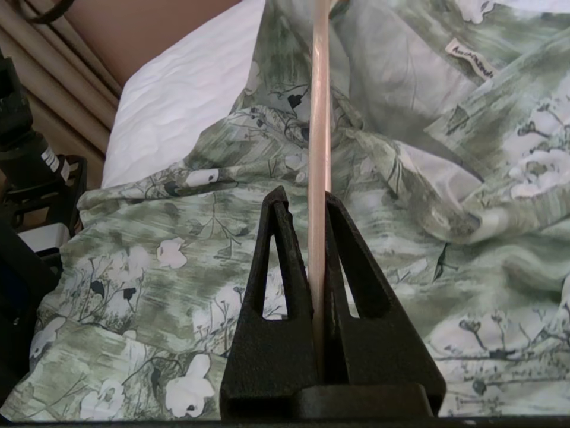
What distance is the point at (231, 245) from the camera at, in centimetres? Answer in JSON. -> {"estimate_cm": 38.8}
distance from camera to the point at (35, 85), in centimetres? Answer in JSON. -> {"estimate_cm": 137.3}
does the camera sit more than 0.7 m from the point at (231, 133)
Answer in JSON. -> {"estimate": false}
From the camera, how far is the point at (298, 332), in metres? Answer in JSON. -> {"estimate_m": 0.081}
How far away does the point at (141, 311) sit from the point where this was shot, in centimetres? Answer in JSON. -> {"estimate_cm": 38.1}
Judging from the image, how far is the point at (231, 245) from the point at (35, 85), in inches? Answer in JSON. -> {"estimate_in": 55.7}
